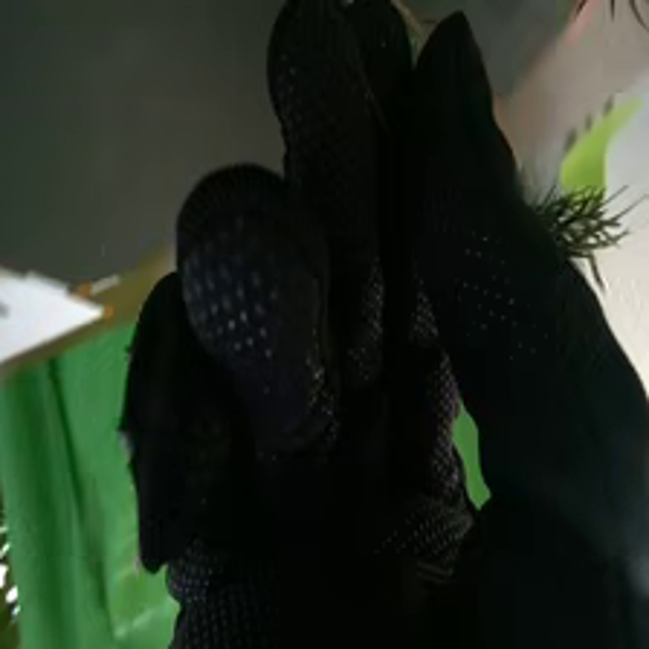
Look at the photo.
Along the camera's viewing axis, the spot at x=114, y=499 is 47.2 inches out.
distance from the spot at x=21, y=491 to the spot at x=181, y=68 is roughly 57.5 inches
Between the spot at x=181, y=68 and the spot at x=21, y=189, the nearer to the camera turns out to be the spot at x=181, y=68.
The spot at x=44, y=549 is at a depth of 45.5 inches.
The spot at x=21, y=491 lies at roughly 44.7 inches from the camera.
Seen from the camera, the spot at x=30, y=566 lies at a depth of 45.0 inches.
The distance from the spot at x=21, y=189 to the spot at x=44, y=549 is 54.4 inches.
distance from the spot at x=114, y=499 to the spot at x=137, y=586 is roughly 8.1 inches
